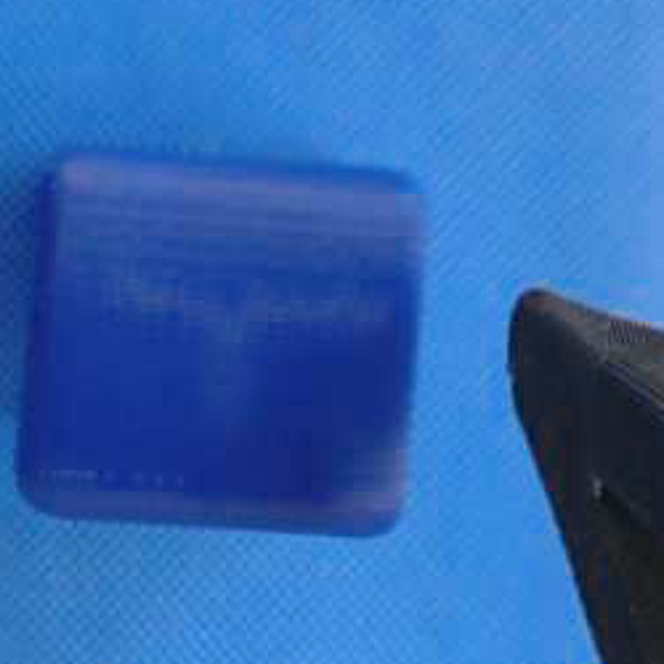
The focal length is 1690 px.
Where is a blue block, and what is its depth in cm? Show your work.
Pixel: (221, 338)
Edge pixels: (27, 330), (414, 354)
Apparent span = sqrt((414 - 27)^2 + (354 - 330)^2) = 388 px
Actual span: about 4.0 cm
Distance from the camera = focal length * actual span / apparent span = 1690 * 4.0 / 388 = 17.4 cm
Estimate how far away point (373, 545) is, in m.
0.218
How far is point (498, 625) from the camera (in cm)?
22.0
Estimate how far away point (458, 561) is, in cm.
21.9
